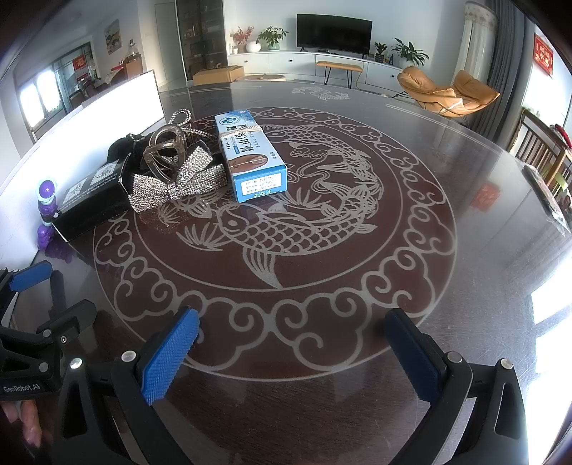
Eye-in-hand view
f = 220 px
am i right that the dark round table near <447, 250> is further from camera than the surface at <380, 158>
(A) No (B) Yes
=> (A)
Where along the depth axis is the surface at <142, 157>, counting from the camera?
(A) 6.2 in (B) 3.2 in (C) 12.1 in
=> (A)
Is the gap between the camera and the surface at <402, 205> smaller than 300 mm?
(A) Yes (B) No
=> (A)
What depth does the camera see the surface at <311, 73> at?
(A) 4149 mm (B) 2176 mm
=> (B)
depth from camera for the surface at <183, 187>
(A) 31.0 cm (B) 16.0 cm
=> (B)
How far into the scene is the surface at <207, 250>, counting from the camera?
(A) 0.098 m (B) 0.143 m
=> (B)
